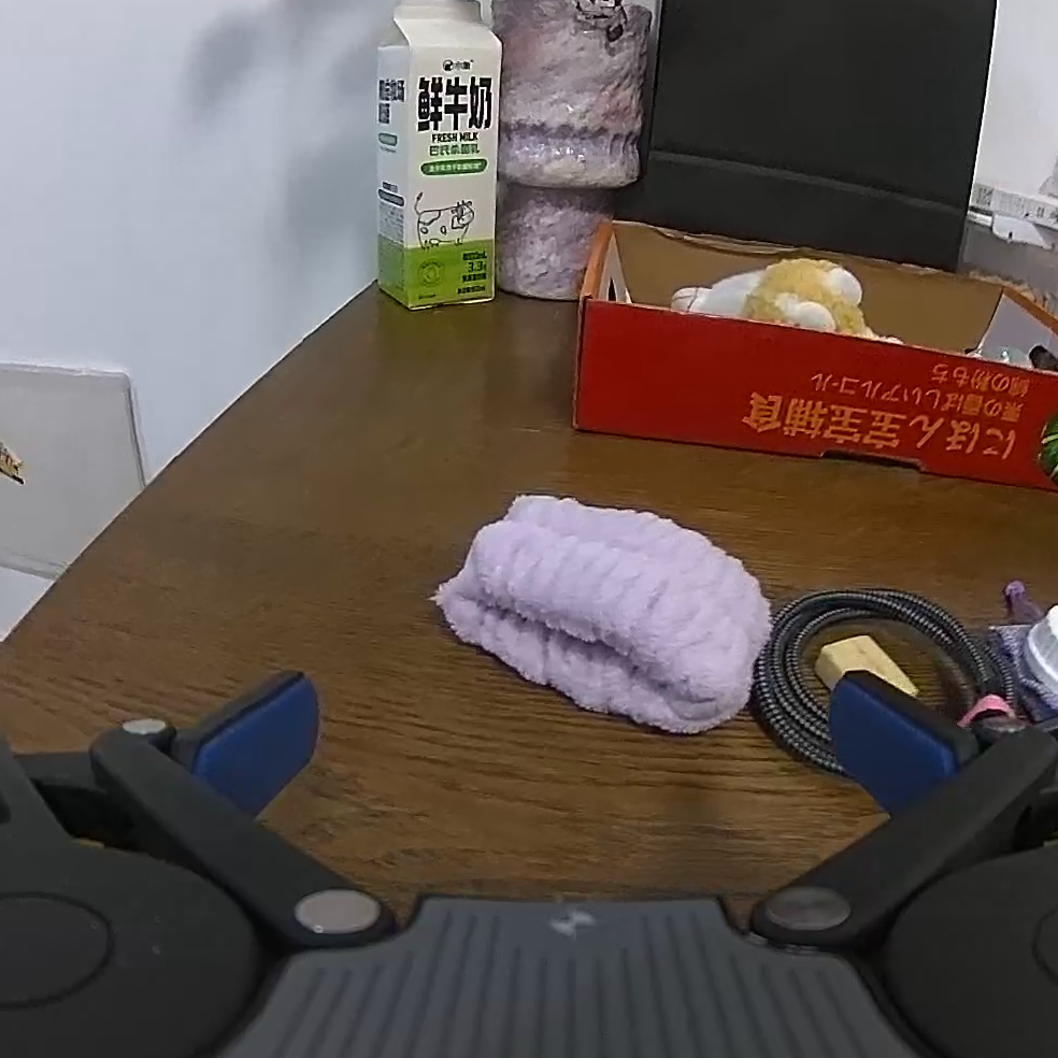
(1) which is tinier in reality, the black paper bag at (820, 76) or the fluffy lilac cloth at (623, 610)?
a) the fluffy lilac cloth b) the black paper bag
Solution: a) the fluffy lilac cloth
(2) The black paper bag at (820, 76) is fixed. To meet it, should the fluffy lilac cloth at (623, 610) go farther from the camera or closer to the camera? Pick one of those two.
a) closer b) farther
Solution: b) farther
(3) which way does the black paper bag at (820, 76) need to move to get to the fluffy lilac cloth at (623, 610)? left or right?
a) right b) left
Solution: b) left
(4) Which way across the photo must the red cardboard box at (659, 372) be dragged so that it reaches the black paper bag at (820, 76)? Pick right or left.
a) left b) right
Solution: b) right
